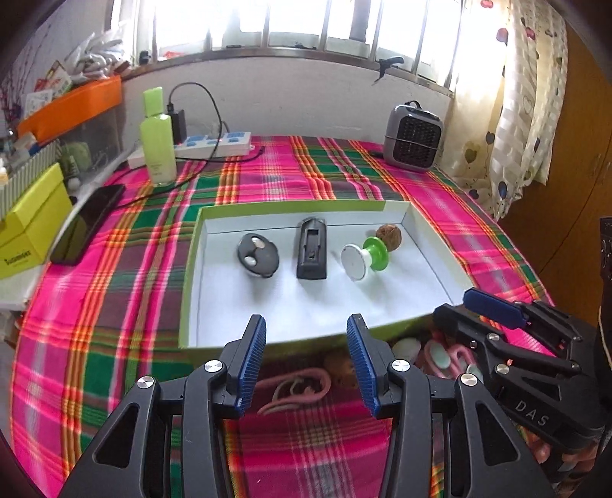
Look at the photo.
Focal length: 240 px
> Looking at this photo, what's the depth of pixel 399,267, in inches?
The depth is 9.1 in.
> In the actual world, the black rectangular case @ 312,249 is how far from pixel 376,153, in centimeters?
That's roughly 38.0 cm.
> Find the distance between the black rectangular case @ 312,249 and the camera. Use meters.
I'd say 0.206 m.
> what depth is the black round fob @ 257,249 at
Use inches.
The depth is 8.0 in.
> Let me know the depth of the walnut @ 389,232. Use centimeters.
About 22.7 cm from the camera.
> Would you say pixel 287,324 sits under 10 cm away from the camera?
Nope
